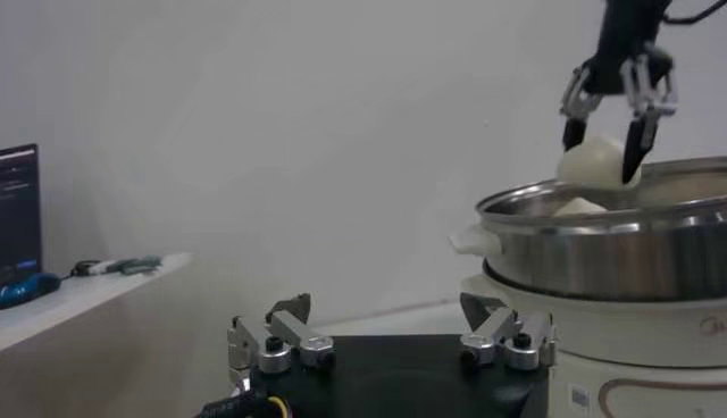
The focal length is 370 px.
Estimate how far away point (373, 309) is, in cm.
75.9
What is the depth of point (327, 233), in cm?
74.6
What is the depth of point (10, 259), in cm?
65.3
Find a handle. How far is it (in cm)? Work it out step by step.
Location: (473, 241)
Edges: (450, 240), (499, 240)
Span in the image = 499 - 450 = 49 px
Real span ≈ 5.0 cm
Depth = focal length · real span / span in the image = 370 · 5.0 / 49 = 37.8 cm
